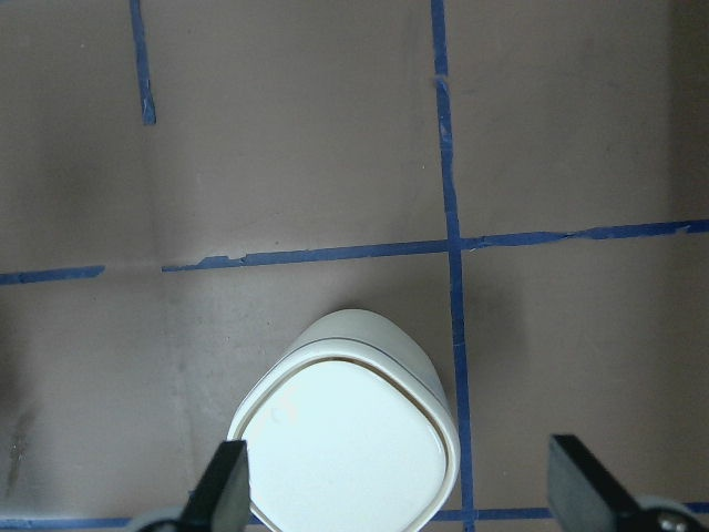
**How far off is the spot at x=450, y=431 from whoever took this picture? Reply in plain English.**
The camera sees the spot at x=450, y=431 at a depth of 30.0 centimeters.

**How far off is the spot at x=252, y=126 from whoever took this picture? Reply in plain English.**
The camera sees the spot at x=252, y=126 at a depth of 42.0 centimeters.

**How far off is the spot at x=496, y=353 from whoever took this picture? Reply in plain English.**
The camera sees the spot at x=496, y=353 at a depth of 42.6 centimeters.

